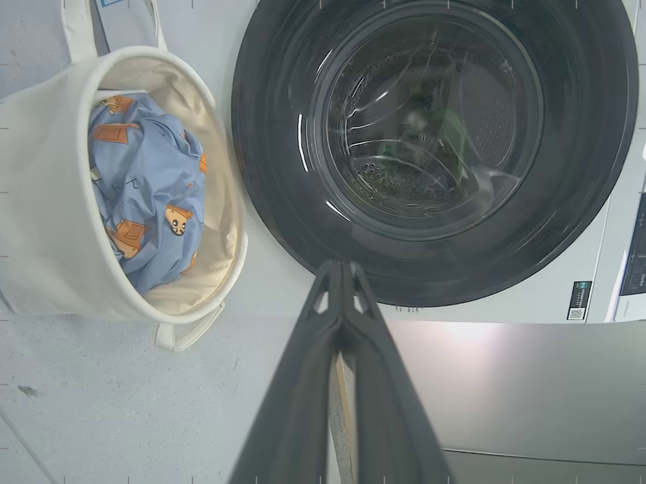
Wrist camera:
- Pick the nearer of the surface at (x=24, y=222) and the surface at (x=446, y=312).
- the surface at (x=24, y=222)
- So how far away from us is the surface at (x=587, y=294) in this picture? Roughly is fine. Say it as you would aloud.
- eighteen inches
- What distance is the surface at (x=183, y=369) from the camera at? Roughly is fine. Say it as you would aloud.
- twenty-nine inches
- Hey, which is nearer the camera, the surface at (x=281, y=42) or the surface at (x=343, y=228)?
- the surface at (x=281, y=42)
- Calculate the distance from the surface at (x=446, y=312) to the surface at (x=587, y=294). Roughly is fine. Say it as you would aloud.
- eight inches
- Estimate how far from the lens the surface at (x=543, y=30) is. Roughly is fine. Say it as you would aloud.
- thirteen inches
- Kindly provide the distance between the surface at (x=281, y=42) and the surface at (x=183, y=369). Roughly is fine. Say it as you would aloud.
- twenty-six inches
